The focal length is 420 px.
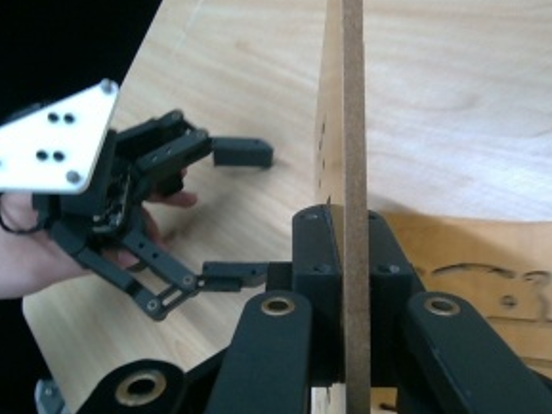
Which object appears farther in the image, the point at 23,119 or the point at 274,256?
the point at 274,256

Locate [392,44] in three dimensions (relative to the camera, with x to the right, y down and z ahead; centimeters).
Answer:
(7.2, -10.0, 25.2)

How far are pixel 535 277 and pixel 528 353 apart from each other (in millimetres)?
31

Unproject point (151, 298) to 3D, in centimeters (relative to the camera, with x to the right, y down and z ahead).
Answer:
(-6.5, 4.8, 22.2)

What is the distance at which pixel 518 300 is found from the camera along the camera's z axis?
164 millimetres

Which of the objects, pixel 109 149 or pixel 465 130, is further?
pixel 109 149

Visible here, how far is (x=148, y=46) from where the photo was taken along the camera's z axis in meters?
0.47

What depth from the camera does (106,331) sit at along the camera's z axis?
369 mm

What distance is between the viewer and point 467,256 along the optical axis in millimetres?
182

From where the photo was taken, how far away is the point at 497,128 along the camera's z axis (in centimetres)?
19.7

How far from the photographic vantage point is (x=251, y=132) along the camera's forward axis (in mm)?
315

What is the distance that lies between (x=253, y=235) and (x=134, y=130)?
0.330 feet

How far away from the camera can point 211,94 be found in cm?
36.4

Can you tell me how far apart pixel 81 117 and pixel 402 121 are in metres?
0.17

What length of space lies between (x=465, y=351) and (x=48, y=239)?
0.25 metres

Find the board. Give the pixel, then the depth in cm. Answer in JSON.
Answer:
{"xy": [352, 130], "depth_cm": 8.0}

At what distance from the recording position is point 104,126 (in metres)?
0.20

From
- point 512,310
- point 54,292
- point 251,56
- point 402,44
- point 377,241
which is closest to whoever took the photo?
point 377,241
